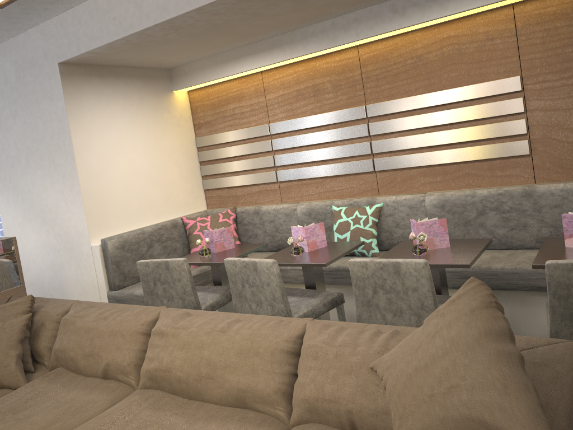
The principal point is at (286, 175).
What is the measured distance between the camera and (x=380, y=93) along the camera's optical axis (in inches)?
143

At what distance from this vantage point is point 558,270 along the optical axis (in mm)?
1778

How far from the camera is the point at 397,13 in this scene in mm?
3305

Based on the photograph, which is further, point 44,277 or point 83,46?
point 44,277

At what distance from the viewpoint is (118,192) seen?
3948 mm

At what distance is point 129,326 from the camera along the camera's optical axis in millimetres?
2246

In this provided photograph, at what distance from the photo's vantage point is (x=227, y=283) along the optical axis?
11.4ft

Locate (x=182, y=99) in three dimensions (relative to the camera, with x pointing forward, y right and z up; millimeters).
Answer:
(4625, -976, 716)

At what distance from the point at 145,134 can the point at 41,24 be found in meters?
1.13

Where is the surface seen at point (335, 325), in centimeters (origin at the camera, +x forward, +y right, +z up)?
(186, 18, -56)

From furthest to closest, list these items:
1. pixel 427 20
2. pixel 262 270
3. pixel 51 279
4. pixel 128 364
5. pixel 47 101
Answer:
pixel 51 279, pixel 47 101, pixel 427 20, pixel 262 270, pixel 128 364

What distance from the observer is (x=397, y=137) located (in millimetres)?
3619

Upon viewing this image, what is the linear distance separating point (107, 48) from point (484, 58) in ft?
8.36

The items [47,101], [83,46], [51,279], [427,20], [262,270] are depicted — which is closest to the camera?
[262,270]

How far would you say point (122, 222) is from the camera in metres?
3.96

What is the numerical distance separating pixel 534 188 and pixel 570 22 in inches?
39.5

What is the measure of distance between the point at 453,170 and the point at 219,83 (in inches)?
86.7

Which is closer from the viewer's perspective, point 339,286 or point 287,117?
point 339,286

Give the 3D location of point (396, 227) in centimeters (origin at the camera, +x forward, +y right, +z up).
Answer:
(352, 78, -36)

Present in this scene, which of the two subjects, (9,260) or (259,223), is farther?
(259,223)

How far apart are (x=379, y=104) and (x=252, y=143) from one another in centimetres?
123

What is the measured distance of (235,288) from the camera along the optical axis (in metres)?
2.73

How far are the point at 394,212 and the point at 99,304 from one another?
2015mm
